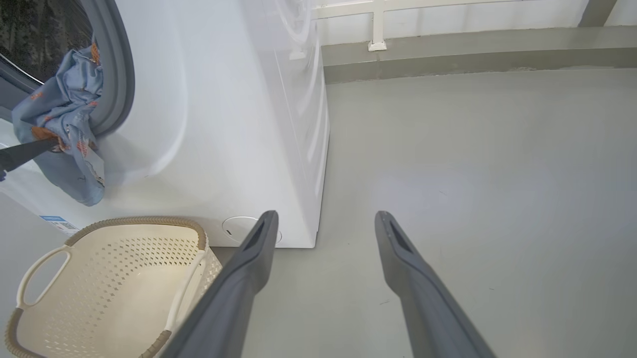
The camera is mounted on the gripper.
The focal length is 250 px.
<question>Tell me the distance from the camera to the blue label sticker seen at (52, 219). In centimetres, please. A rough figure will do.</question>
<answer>Roughly 44 centimeters</answer>
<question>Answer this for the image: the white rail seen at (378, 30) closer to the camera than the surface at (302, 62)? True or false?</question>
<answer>False</answer>
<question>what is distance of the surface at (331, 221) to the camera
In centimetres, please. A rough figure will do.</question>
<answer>Roughly 49 centimeters</answer>
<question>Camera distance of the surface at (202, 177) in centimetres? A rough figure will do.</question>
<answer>Roughly 32 centimeters</answer>
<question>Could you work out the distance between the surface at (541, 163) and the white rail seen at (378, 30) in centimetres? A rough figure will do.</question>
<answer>Roughly 62 centimeters</answer>
